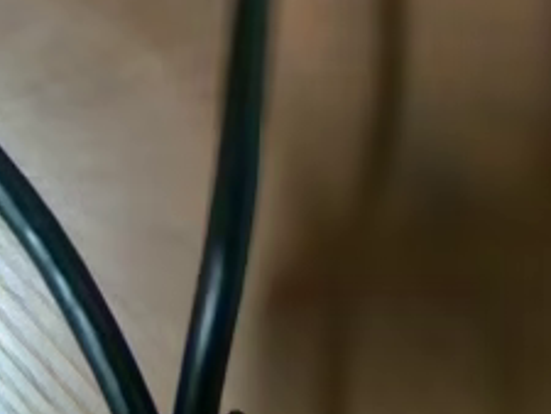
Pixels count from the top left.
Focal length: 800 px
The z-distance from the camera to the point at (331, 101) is 13.4 centimeters.
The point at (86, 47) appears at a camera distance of 12.9 centimeters.
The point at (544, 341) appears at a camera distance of 14.4 centimeters.
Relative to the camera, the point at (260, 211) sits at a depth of 13.5 centimeters.
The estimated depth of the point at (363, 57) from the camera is 13.4 centimeters.
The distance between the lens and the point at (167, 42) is 13.0 centimeters.
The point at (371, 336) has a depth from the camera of 14.0 centimeters.
